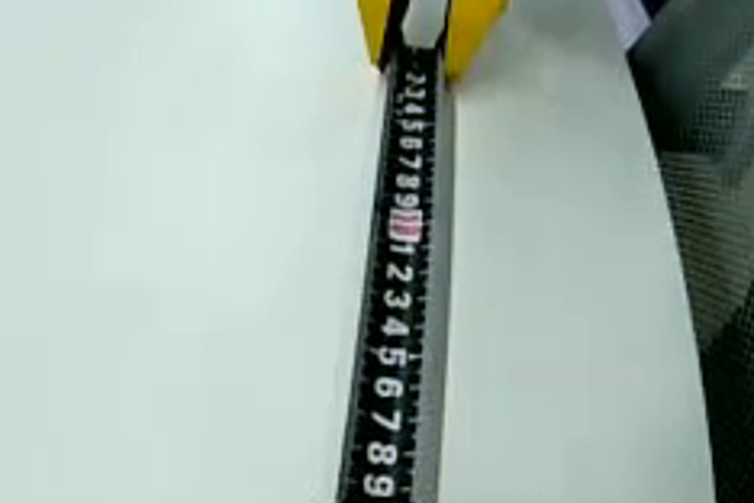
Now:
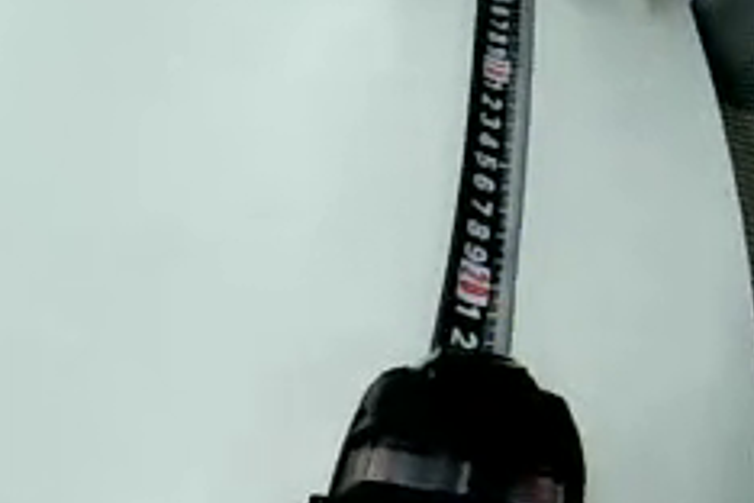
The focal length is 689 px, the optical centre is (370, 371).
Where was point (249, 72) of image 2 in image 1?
[176, 149]
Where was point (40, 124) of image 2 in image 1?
out of view
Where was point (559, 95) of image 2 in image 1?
[493, 155]
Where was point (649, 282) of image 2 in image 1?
[593, 349]
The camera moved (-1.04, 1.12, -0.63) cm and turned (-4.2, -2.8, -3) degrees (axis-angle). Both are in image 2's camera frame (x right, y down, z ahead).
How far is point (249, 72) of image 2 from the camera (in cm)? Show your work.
Same point in image 1: (176, 149)
Lens distortion: too large to triangulate
Depth ≈ 25.8 cm
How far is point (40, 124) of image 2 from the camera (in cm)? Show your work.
Same point in image 1: out of view, so can't triangulate
Depth ≈ 25.2 cm
